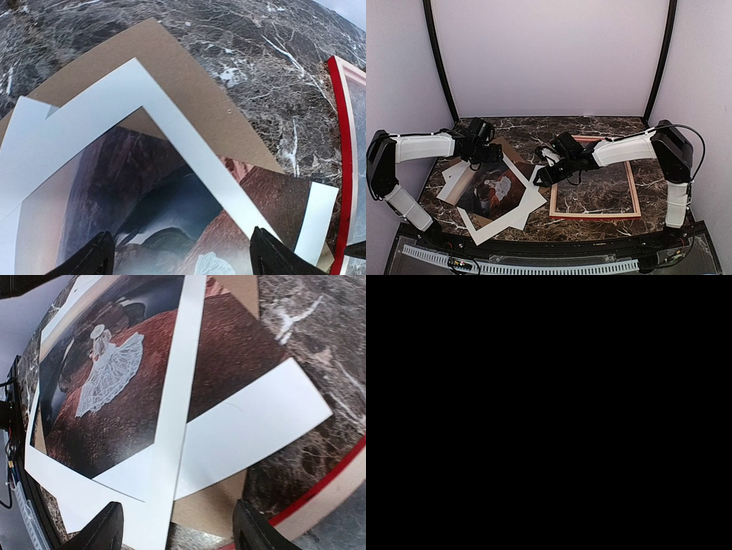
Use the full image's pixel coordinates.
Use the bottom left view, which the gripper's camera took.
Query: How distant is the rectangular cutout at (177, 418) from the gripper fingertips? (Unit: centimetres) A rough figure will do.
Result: 7
